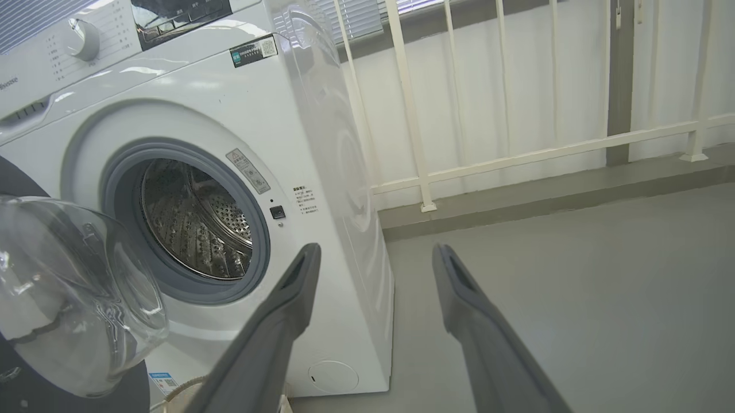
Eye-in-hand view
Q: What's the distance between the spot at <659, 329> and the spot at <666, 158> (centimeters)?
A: Approx. 95.4 centimetres
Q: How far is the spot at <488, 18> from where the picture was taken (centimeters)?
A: Approx. 100.3 centimetres
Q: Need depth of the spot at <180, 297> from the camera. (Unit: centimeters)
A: Approx. 55.5 centimetres
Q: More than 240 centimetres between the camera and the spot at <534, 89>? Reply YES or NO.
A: NO
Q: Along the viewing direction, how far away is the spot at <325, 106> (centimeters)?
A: Approx. 50.9 centimetres
